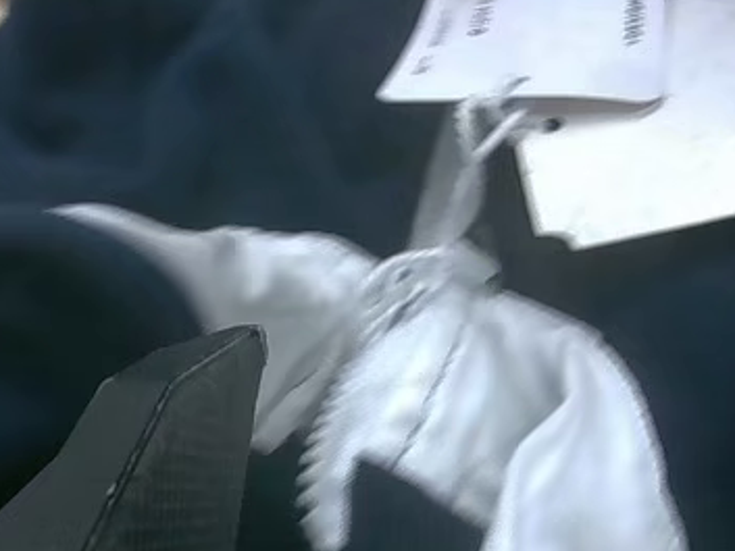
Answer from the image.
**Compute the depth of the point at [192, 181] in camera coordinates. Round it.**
7 inches

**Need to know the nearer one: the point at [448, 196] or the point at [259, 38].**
the point at [448, 196]

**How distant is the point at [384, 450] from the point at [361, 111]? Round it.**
4 inches

